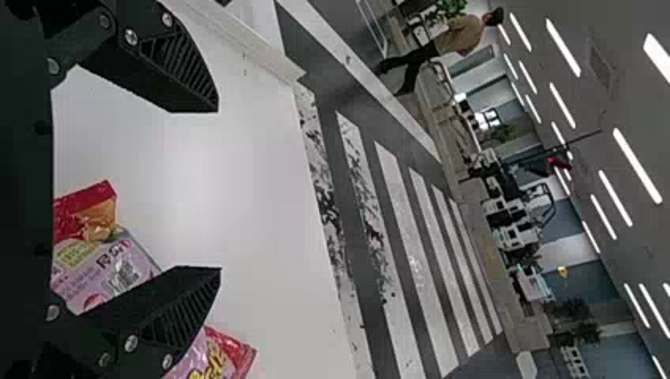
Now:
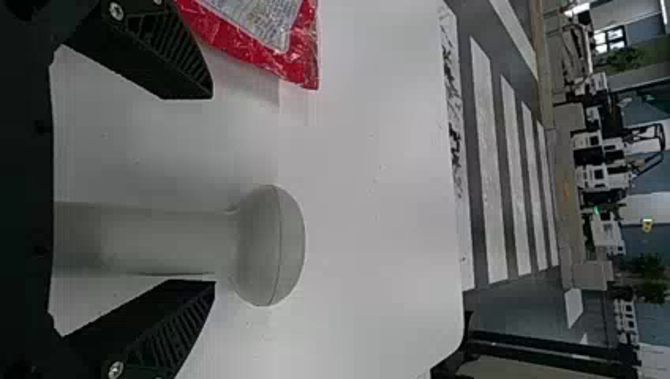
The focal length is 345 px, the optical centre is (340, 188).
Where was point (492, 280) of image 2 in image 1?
[444, 372]
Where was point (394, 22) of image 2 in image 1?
[269, 255]
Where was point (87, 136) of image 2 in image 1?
out of view
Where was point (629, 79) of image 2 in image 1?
[512, 148]
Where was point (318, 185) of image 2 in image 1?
out of view
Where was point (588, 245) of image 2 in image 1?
[522, 301]
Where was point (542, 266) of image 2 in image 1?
[488, 337]
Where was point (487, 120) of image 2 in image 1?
[404, 212]
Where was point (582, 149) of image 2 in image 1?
[492, 213]
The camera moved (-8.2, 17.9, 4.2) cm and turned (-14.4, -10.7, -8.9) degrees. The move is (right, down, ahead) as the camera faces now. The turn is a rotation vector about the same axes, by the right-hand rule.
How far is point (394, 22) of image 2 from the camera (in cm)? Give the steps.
Match in image 1: (269, 255)
Lens distortion: small
With the camera's turn undone = (269, 255) rotated by (14.4, 10.7, 8.9) degrees = (332, 161)
Parallax in y = 161 - 22 = 139 px
Pixels from centre = 161 - 188 = -27 px
Depth = (focal length * move down - pixels from centre * move ahead) / parallax = (345 * 17.9 - (-27) * 4.2) / 139 = (6175.5 - (-113.4)) / 139 = 6288.9 / 139 = 45.2 cm
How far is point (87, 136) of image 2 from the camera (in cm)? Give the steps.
Match in image 1: out of view, so can't triangulate
Depth by eye ≈ 17.9 cm
